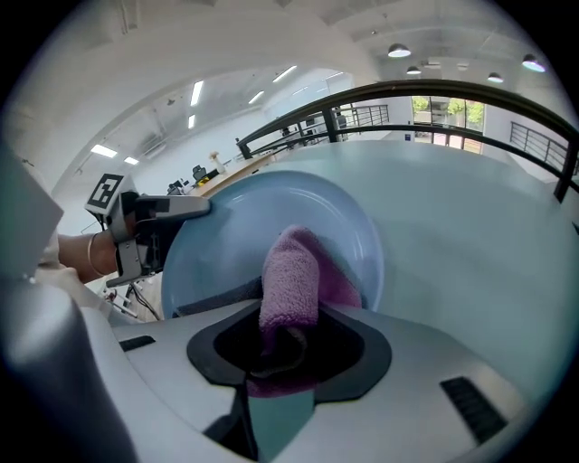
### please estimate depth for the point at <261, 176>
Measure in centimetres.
About 16.4 cm.

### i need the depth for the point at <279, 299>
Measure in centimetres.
Maybe 7.7 cm.

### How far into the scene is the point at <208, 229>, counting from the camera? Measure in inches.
I'd say 6.4 in.

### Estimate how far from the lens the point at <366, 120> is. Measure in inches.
Looks like 140.6 in.

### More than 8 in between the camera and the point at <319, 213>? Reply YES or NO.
NO

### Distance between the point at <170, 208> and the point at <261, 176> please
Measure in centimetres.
12.4 cm or so.

